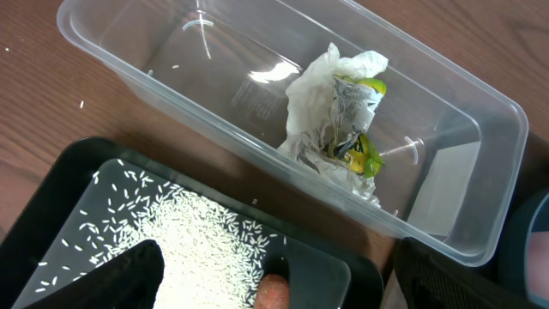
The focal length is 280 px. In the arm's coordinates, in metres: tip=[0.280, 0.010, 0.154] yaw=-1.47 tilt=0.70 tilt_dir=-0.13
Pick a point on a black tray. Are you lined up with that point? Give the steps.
Black tray: at (90, 154)
Going straight down, the gripper lands at: (240, 231)
Offset right in the image ≈ -0.125 m
Offset up in the image ≈ 0.061 m
Image right, in the arm's axes = (cos(yaw), sin(yaw)) = (cos(-1.47), sin(-1.47)) = (0.101, -0.995)
Image up, in the arm's axes = (-sin(yaw), cos(yaw)) = (0.995, 0.101)
Move = offset right · image right + offset up · image up = -0.125 · (0.101, -0.995) + 0.061 · (0.995, 0.101) = (0.048, 0.131) m
Goal = tip + move = (0.280, 0.010) + (0.048, 0.131) = (0.328, 0.141) m
Distance to move = √(0.048² + 0.131²) = 0.140 m
Lined up (within 0.02 m)? 0.140 ≥ 0.02, so no
